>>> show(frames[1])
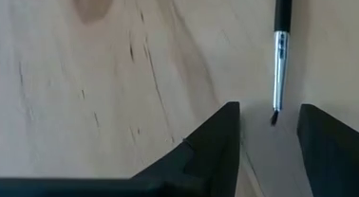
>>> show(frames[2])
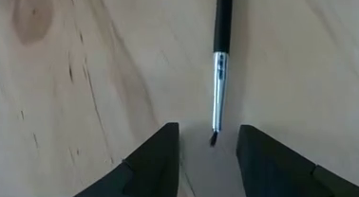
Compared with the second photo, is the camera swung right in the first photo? no
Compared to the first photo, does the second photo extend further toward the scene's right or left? right
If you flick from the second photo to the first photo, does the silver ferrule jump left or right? right
